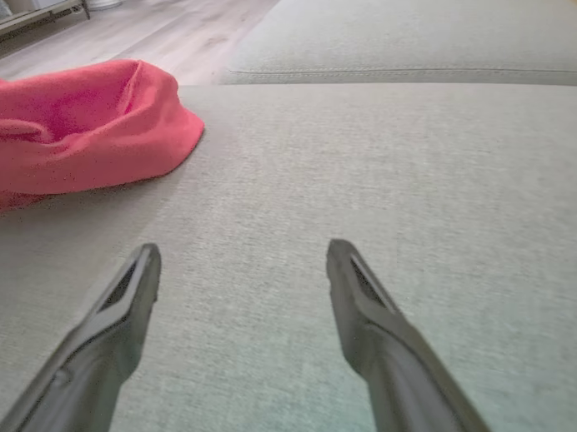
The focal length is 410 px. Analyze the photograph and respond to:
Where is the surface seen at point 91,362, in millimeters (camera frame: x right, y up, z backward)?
(-35, -26, -69)

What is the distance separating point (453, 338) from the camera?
162 mm

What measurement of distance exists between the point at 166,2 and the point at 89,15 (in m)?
0.55

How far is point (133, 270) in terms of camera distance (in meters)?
0.09

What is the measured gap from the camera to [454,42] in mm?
546

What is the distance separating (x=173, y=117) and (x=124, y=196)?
0.231 ft

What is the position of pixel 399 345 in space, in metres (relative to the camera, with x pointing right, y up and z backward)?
(0.020, -0.024, -0.078)

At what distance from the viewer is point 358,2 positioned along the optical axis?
2.247 ft

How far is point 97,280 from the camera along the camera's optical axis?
192 millimetres

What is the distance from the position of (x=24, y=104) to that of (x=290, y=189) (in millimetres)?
157

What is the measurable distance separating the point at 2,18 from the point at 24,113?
2.72 metres

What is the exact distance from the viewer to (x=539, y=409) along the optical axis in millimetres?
142

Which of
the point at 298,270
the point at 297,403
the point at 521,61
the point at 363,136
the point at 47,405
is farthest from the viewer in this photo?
the point at 521,61

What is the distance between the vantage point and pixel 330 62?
557mm

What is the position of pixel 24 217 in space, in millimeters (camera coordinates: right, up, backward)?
(-162, -1, -235)

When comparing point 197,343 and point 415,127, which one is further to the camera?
point 415,127

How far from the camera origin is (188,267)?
195 millimetres

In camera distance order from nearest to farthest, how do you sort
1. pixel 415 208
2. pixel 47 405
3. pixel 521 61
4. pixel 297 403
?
pixel 47 405 → pixel 297 403 → pixel 415 208 → pixel 521 61

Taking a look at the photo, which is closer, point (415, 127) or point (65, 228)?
point (65, 228)

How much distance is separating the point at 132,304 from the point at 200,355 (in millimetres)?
88

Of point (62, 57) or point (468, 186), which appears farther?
point (62, 57)

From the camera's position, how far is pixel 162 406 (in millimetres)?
147
